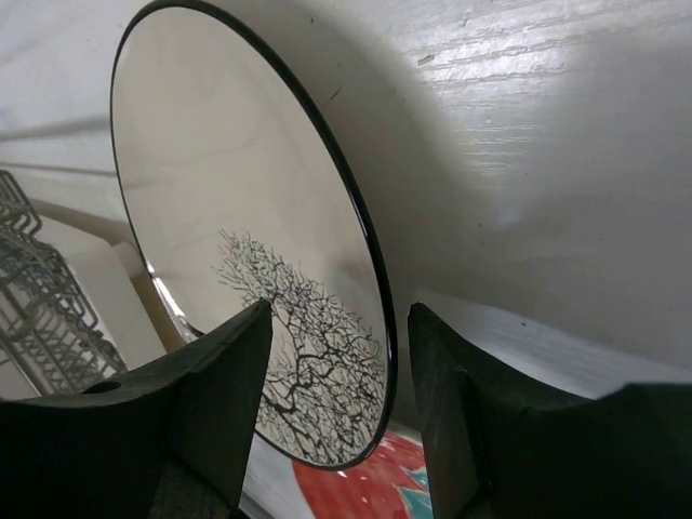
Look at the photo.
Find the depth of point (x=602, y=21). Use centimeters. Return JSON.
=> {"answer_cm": 8.8}
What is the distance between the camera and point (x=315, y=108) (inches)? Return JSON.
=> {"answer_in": 4.7}
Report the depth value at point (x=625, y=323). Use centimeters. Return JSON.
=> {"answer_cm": 11.6}
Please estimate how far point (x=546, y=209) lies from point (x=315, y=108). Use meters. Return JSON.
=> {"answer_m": 0.070}
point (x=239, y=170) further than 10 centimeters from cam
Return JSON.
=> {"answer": true}
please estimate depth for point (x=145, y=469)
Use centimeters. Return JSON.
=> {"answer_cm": 6.2}
